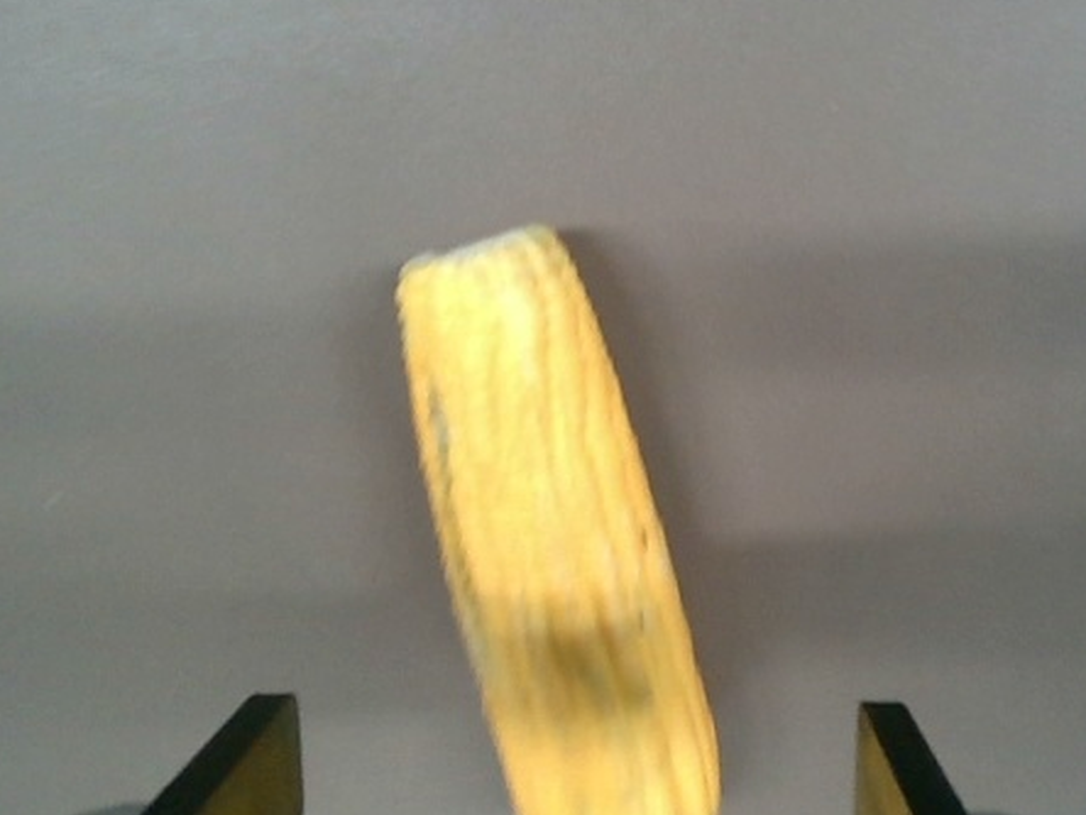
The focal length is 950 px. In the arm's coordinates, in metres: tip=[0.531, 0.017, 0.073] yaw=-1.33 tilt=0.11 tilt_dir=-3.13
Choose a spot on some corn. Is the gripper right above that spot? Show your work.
Corn: at (541, 507)
Going straight down, the gripper lands at: (600, 624)
Gap right in the image ≈ -0.011 m
Gap up in the image ≈ 0.026 m
Image right, in the arm's axes = (cos(yaw), sin(yaw)) = (cos(-1.33), sin(-1.33)) = (0.238, -0.971)
Image up, in the arm's axes = (-sin(yaw), cos(yaw)) = (0.971, 0.238)
Move = gap right × image right + gap up × image up = -0.011 × (0.238, -0.971) + 0.026 × (0.971, 0.238) = (0.023, 0.017) m
Goal = tip + move = (0.531, 0.017) + (0.023, 0.017) = (0.554, 0.034) m
Distance to move = √(0.023² + 0.017²) = 0.029 m
Lined up (within 0.02 m)? 0.029 ≥ 0.02, so no
